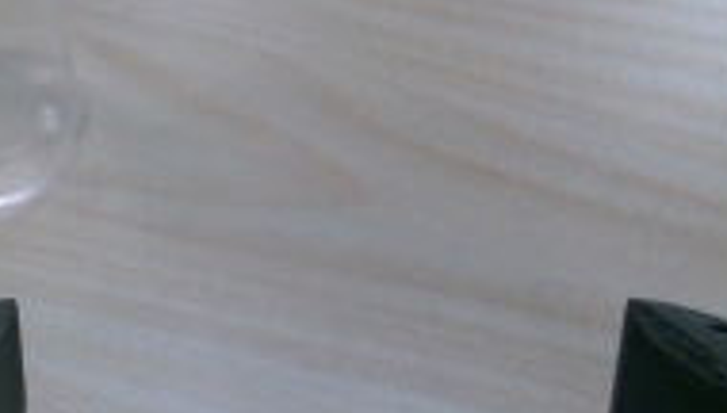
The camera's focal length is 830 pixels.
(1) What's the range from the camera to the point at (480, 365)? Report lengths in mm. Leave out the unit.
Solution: 139
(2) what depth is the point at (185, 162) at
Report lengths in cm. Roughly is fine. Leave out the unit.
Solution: 16
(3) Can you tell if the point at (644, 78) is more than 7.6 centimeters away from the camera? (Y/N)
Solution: Y.
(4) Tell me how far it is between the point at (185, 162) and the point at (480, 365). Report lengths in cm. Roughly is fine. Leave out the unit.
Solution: 7
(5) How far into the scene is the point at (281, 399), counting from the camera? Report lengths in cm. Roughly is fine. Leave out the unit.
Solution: 13
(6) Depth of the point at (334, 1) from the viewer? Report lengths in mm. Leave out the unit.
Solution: 188
